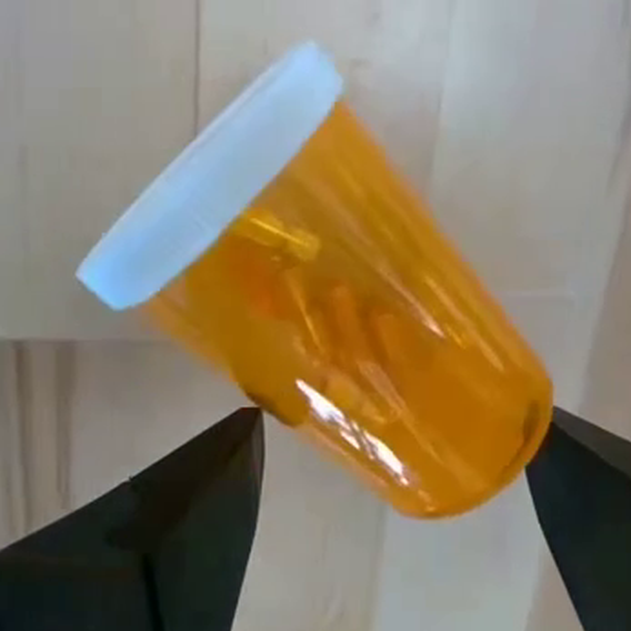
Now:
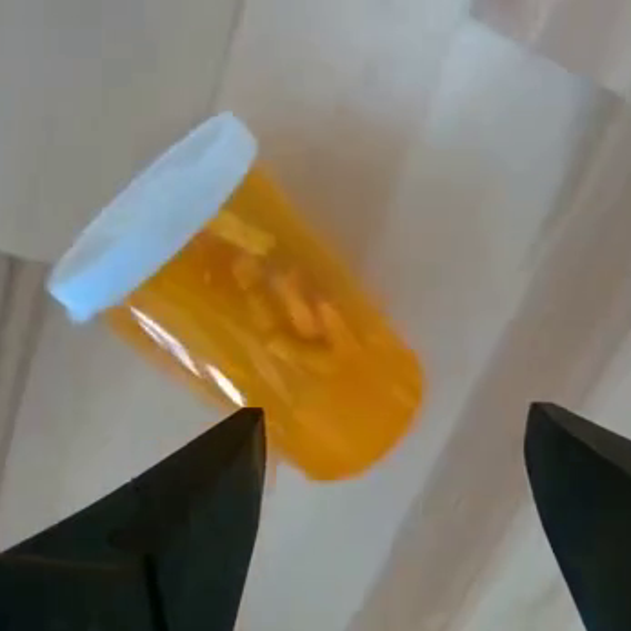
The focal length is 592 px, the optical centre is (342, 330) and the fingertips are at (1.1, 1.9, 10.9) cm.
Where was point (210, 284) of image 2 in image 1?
[258, 292]
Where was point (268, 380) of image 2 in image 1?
[340, 398]
